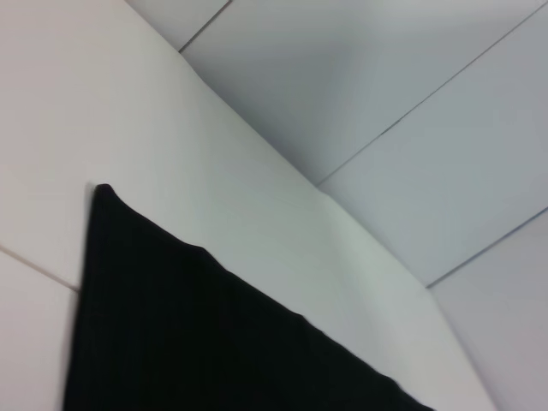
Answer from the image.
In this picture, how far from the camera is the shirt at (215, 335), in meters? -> From the viewpoint of this photo, the shirt at (215, 335) is 0.397 meters away.
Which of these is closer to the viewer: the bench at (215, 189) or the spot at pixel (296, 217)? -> Out of the bench at (215, 189) and the spot at pixel (296, 217), closest to the camera is the bench at (215, 189).
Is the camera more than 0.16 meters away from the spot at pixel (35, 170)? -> Yes.
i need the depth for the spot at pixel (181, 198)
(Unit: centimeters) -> The range from the camera to the spot at pixel (181, 198) is 50.2 centimeters.
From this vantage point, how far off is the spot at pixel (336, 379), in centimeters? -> The spot at pixel (336, 379) lies at roughly 51.2 centimeters from the camera.
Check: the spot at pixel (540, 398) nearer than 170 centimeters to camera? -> Yes.
